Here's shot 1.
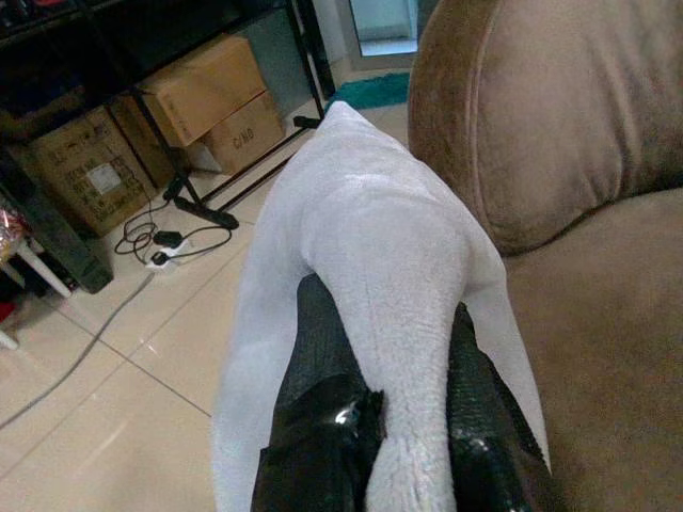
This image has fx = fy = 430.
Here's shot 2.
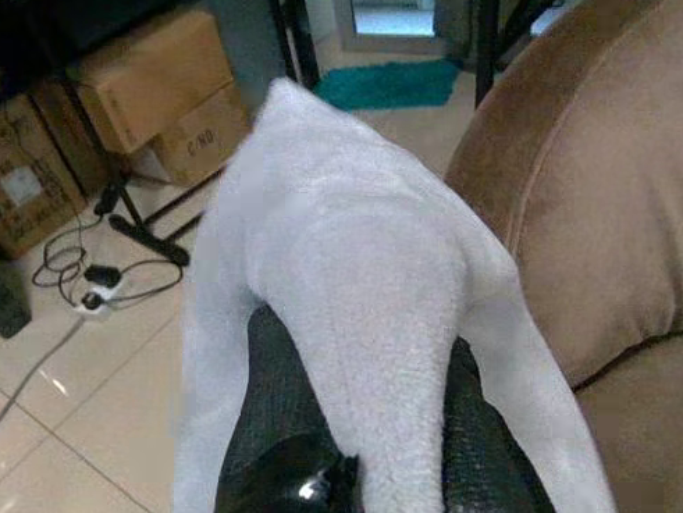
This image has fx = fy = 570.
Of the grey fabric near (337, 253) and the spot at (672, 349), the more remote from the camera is the spot at (672, 349).
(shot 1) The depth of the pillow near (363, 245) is 67 millimetres.
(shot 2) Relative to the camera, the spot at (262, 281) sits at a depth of 78 millimetres.
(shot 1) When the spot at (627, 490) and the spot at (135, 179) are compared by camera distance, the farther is the spot at (135, 179).
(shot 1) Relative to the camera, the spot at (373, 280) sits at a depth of 63 millimetres.
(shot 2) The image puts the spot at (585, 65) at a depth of 478 millimetres.
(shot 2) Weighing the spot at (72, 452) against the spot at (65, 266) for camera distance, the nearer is the spot at (72, 452).
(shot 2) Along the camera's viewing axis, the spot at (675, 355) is 573 millimetres out.
